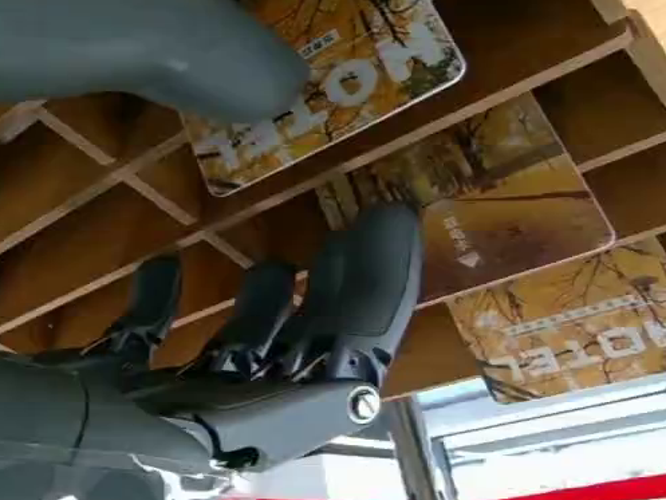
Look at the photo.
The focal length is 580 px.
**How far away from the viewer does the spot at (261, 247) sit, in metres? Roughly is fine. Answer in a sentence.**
Measured from the camera, the spot at (261, 247) is 0.17m away.

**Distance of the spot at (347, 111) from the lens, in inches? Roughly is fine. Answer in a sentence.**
Measured from the camera, the spot at (347, 111) is 5in away.

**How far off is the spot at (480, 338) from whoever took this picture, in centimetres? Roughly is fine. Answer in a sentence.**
From where the picture was taken, the spot at (480, 338) is about 19cm away.

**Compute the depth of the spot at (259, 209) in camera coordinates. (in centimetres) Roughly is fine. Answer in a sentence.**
The estimated depth of the spot at (259, 209) from the camera is 16cm.

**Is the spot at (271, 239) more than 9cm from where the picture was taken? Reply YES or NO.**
YES

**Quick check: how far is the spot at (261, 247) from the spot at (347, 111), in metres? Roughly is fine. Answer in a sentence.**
The distance separating the spot at (261, 247) and the spot at (347, 111) is roughly 0.06m.

